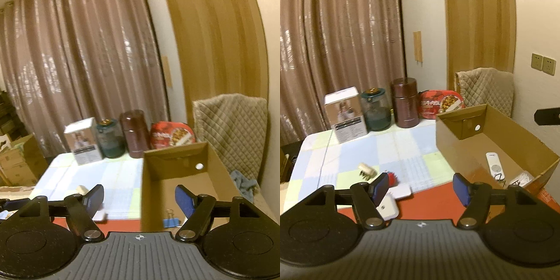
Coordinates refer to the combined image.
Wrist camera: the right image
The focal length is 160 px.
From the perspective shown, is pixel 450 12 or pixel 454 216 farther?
pixel 450 12

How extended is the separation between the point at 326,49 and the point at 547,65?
63.62 inches

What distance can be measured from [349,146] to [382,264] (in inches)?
24.38

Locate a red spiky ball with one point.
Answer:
[392,178]

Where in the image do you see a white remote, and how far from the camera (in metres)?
[494, 166], 0.450 metres

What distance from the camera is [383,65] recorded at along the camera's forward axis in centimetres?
135.4

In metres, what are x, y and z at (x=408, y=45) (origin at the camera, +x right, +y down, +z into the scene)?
(-0.096, -0.785, 1.175)

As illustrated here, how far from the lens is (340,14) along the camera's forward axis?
0.94 metres

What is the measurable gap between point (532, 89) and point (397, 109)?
0.80 metres

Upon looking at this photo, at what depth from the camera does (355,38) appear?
1.12 meters

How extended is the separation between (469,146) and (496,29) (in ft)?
2.25

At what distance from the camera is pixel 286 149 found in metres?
1.28

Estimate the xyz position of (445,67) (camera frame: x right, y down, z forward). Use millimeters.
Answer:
(125, -361, 744)

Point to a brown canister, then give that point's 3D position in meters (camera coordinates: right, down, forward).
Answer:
(407, 103), at (-0.050, -0.144, 0.621)

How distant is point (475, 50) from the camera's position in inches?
27.61

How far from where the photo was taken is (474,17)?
0.59 m

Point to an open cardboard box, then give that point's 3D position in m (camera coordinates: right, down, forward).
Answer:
[512,137], at (0.300, -0.006, 0.462)

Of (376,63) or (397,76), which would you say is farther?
(397,76)

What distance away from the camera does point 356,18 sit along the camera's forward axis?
1.01 meters

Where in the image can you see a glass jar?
(376, 112)

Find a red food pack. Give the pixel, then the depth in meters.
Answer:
[440, 103], 0.684 meters

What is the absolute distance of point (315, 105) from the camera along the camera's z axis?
50.93 inches

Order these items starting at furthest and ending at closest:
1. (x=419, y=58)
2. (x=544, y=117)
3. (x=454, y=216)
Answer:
(x=419, y=58) > (x=454, y=216) > (x=544, y=117)
